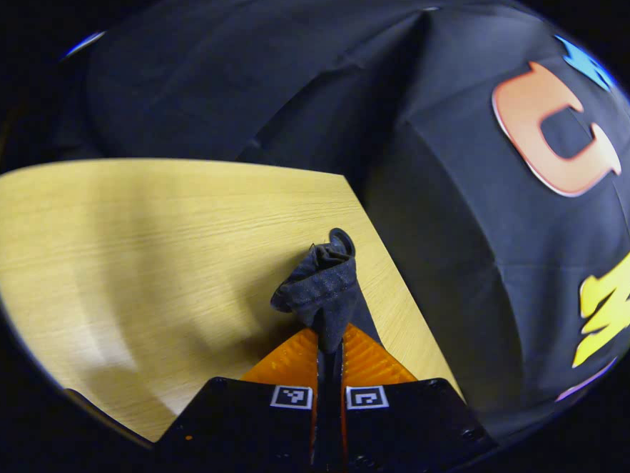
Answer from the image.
So how far away from us is the spot at pixel column 417, row 71 in this picture? Reply in plain English.
I'd estimate 28.6 centimetres.
What is the depth value of the spot at pixel column 379, row 266? Reply in plain English.
The camera is 37.2 centimetres from the spot at pixel column 379, row 266.
Check if the spot at pixel column 343, row 197 is closer to camera than the spot at pixel column 319, row 230. True or false?
False.
Would the spot at pixel column 417, row 73 be more than 60 centimetres from the camera in this shot? True or false?
False.
